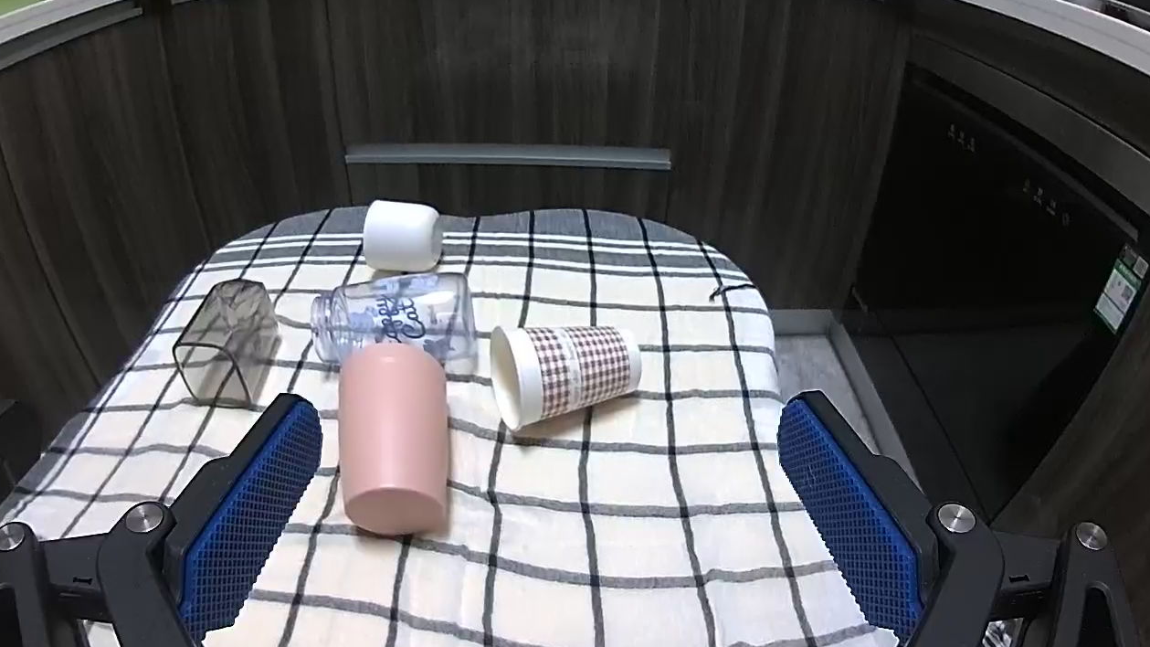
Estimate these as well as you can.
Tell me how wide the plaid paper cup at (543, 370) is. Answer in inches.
2.3 inches
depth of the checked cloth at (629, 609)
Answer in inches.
10.3 inches
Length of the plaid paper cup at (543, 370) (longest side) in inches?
4.3 inches
